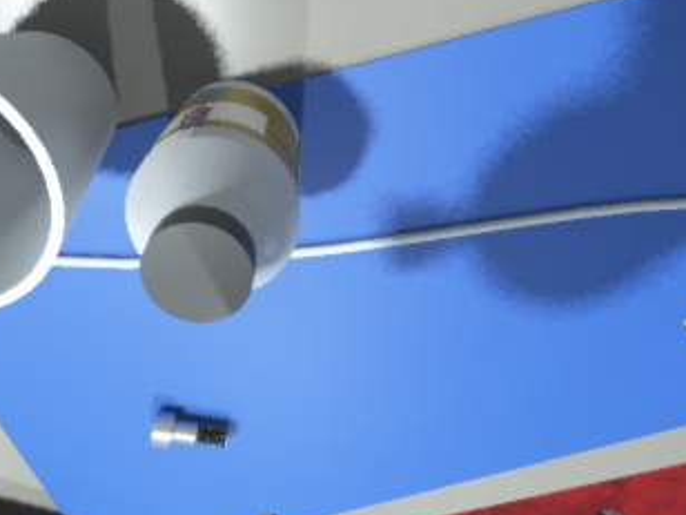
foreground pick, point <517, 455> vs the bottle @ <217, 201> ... bottle @ <217, 201>
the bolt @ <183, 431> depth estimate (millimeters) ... 347
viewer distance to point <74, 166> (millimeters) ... 208
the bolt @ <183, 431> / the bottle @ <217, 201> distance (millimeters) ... 192
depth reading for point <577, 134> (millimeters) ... 305
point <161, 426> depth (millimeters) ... 342
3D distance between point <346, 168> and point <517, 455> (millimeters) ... 204
